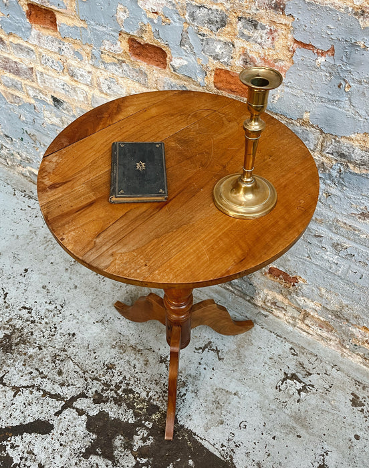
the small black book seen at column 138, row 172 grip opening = 0.3 feet.
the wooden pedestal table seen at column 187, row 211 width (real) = 1.7 feet.
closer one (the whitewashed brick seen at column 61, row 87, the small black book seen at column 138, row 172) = The small black book.
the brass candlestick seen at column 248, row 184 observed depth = 4.1 feet.
